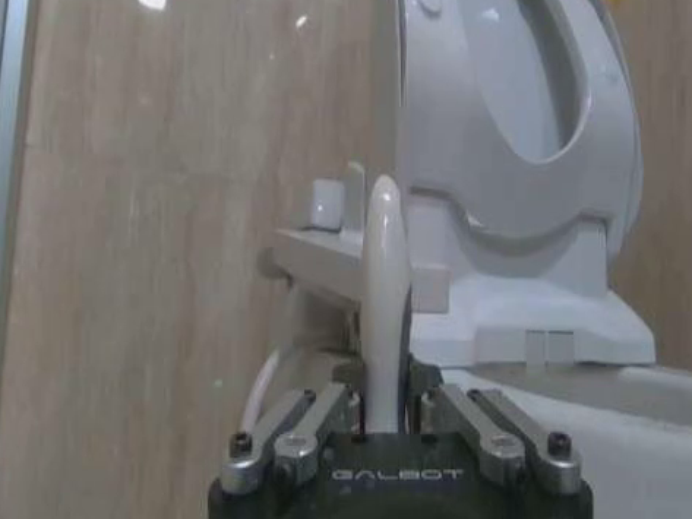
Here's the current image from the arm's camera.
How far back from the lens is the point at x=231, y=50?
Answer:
0.756 metres.
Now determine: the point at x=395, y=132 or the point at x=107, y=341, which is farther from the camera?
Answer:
The point at x=107, y=341.
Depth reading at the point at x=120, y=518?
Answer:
0.682 metres.
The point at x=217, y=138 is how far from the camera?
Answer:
0.746 metres.
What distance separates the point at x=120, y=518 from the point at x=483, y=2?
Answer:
0.762 metres.
